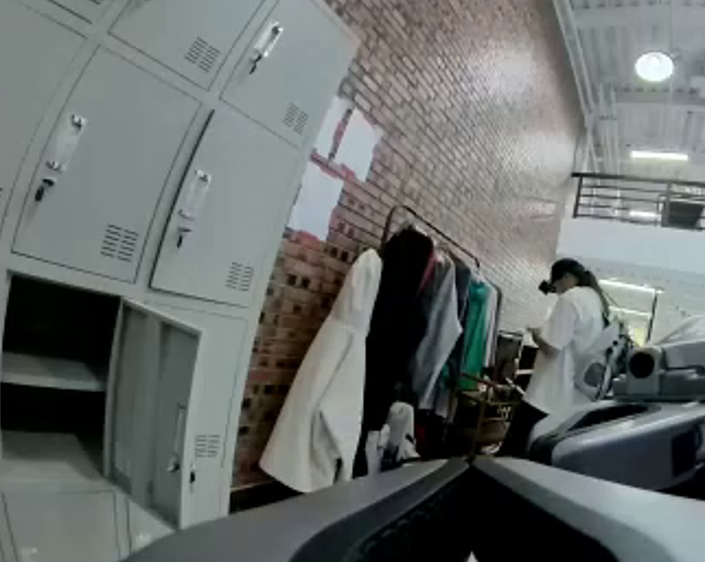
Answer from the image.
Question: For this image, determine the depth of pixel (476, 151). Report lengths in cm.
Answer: 236.7 centimeters, roughly.

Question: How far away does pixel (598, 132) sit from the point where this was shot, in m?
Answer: 4.462 meters from the camera.

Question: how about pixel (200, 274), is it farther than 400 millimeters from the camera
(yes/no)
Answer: yes

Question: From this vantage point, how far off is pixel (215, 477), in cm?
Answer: Maybe 85.2 centimeters.

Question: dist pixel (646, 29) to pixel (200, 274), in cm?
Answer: Straight line: 577.6 centimeters.

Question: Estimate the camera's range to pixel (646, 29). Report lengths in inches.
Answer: That's 108.3 inches.

